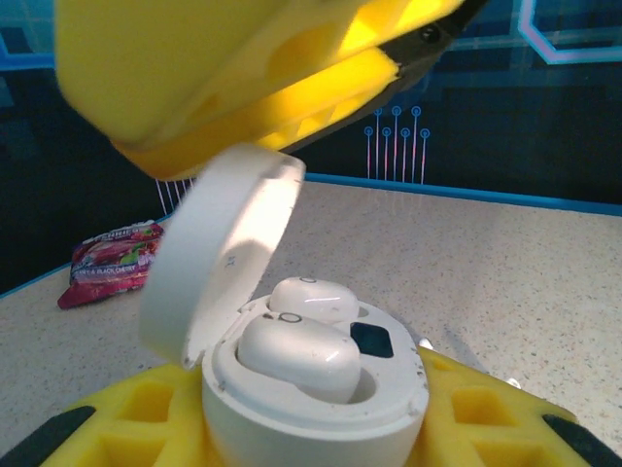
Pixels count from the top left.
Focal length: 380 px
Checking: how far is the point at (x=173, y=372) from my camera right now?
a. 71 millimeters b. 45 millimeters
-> a
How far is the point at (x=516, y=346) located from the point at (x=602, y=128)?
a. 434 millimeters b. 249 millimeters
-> a
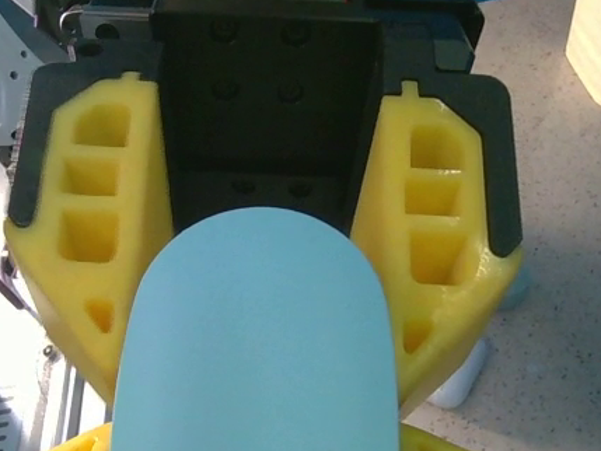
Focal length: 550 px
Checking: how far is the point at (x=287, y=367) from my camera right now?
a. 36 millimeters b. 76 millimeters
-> b
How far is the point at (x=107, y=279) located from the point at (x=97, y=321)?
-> 7 millimeters
